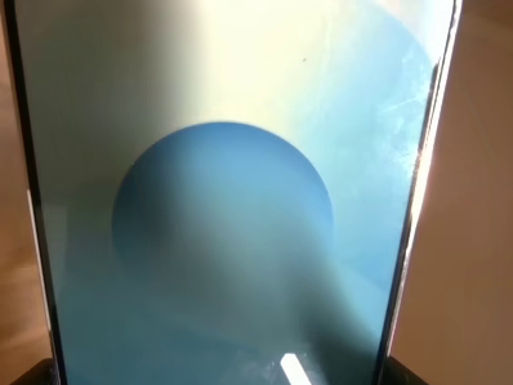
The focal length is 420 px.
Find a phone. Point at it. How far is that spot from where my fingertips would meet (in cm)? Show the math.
Where the fingertips would meet: at (213, 380), depth ≈ 9.5 cm
Phone: at (230, 116), depth ≈ 7.1 cm
Ahead = object depth - fingertip depth = 7.1 - 9.5 = -2.4 cm
Right of the fingertips ≈ 0.3 cm
Down from the fingertips ≈ -5.4 cm
Straight-line distance = sqrt(ahead^2 + right^2 + down^2) = sqrt((-2.4)^2 + 0.3^2 + (-5.4)^2) = 5.9 cm
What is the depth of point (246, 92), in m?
0.07
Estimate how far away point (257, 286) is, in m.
0.08
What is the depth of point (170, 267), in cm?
8.0
